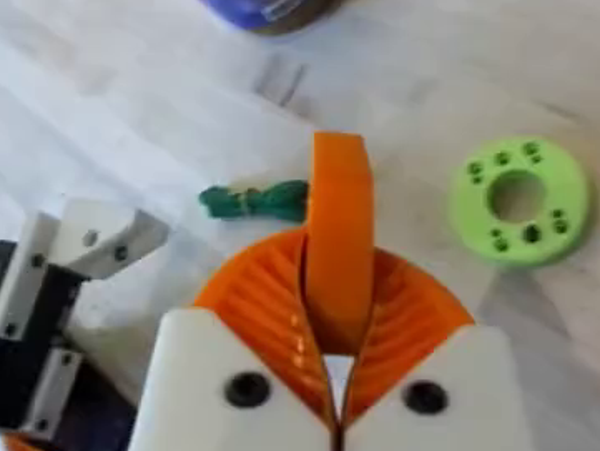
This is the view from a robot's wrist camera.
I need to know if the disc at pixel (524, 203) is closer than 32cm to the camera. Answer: no
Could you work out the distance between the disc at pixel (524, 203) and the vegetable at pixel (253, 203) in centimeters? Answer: 21.1cm
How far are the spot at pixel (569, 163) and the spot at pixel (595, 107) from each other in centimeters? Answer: 5.6cm
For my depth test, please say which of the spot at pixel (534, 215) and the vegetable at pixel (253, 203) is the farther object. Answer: the vegetable at pixel (253, 203)
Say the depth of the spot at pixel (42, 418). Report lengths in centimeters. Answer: 35.6cm
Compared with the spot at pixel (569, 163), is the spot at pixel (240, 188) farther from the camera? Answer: yes
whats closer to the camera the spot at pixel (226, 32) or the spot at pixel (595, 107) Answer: the spot at pixel (595, 107)
